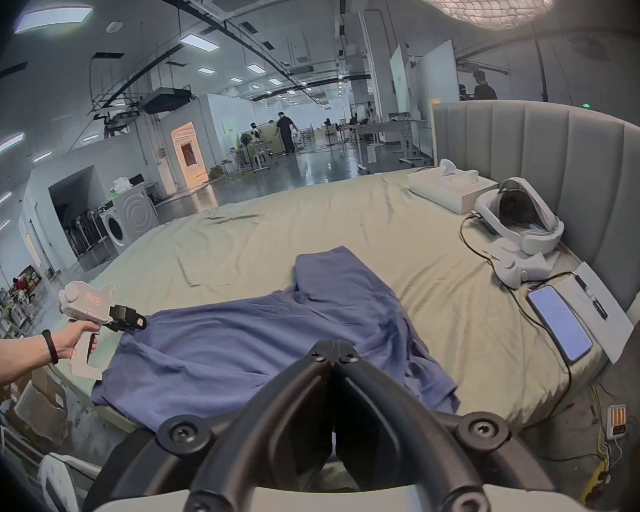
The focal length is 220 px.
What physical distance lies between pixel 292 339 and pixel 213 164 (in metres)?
7.705

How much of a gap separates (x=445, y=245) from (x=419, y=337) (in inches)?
10.57

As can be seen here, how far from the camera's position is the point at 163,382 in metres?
0.274

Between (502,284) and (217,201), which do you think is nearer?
(502,284)

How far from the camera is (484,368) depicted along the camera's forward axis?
214mm

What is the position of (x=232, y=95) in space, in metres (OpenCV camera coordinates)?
(-3.141, -5.577, 5.879)

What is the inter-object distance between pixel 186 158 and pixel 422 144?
7517mm

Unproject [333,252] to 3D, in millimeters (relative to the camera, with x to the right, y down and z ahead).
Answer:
(33, -8, 519)

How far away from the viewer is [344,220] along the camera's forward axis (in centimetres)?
66.7

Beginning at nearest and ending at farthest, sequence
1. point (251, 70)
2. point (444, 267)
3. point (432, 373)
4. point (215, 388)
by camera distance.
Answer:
1. point (432, 373)
2. point (215, 388)
3. point (444, 267)
4. point (251, 70)

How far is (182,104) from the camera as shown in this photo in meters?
5.248

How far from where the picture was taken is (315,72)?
5.618m

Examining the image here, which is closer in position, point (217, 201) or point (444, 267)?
point (444, 267)

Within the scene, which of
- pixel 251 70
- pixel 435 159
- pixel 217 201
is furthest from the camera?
pixel 251 70

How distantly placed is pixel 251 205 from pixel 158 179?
7.544 m

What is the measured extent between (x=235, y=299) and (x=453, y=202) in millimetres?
656

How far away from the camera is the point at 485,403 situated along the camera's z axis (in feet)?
0.575

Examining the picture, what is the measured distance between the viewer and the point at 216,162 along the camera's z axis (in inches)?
249.03

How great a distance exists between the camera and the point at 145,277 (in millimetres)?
628

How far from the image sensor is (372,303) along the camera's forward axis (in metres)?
0.359

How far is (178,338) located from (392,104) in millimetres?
6276

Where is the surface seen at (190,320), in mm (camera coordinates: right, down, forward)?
(-281, 139, 409)
